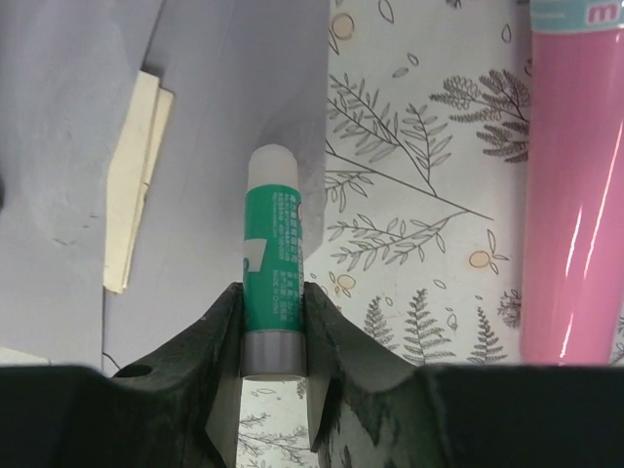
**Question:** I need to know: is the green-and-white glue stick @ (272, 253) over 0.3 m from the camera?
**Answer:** no

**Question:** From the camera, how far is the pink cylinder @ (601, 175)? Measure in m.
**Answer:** 0.13

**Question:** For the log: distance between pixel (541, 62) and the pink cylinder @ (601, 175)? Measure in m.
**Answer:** 0.04

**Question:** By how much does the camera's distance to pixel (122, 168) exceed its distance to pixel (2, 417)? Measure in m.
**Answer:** 0.13

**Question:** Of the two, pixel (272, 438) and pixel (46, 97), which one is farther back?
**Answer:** pixel (272, 438)

